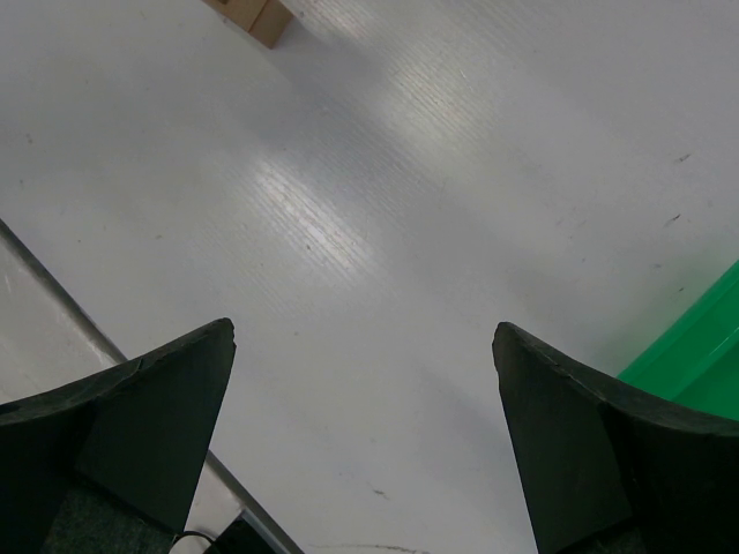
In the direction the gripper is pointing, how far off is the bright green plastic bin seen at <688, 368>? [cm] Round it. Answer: Around 4 cm.
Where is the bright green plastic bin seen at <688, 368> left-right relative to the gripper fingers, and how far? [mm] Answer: Right 171 mm.
